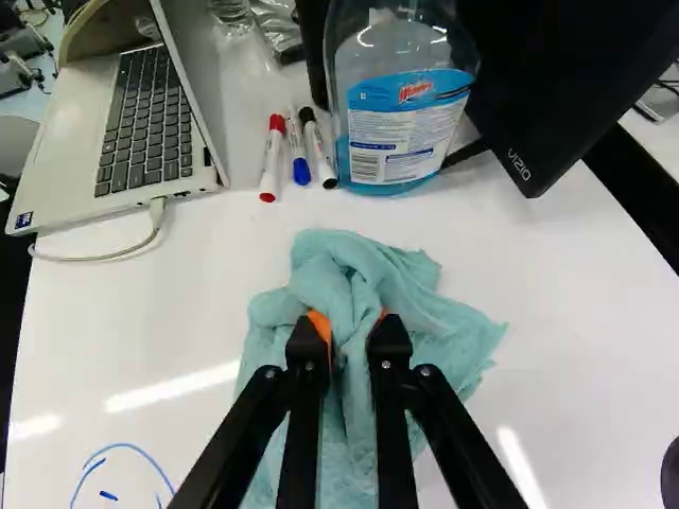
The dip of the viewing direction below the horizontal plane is 64 degrees.
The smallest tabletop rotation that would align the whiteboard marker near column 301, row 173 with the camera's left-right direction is 80 degrees.
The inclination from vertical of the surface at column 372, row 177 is 1 degree.
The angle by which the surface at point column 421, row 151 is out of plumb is 2 degrees.
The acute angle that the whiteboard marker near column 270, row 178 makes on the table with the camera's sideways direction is 90 degrees.
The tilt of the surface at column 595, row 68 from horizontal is 90 degrees.
